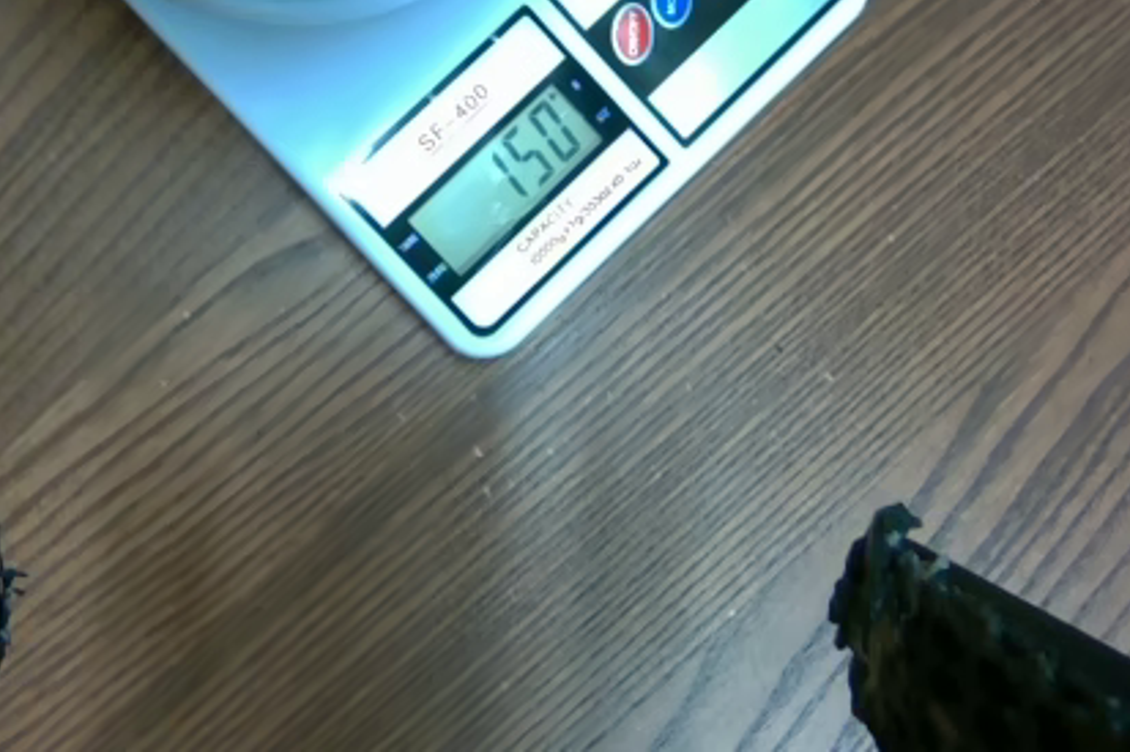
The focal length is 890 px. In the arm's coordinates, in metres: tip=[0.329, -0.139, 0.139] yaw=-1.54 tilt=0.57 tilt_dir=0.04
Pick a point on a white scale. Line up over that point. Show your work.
White scale: pixel (491, 99)
Where the gripper would land: (435, 448)
Error right in the image ≈ 0.014 m
Error up in the image ≈ 0.091 m
Image right, in the arm's axes = (cos(yaw), sin(yaw)) = (cos(-1.54), sin(-1.54)) = (0.031, -1.000)
Image up, in the arm's axes = (-sin(yaw), cos(yaw)) = (1.000, 0.031)
Move = error right × image right + error up × image up = 0.014 × (0.031, -1.000) + 0.091 × (1.000, 0.031) = (0.091, -0.011) m
Target = tip + move = (0.329, -0.139) + (0.091, -0.011) = (0.420, -0.150) m
Length of the move = √(0.091² + (-0.011)²) = 0.092 m
Lined up before moving (within 0.02 m)? 0.092 ≥ 0.02, so no
